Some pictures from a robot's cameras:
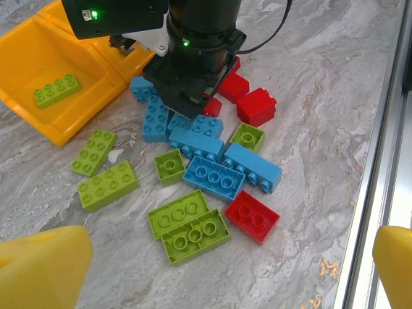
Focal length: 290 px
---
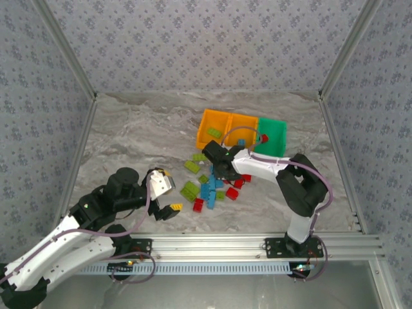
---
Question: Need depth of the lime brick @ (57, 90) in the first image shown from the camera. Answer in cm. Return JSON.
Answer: {"estimate_cm": 41.9}

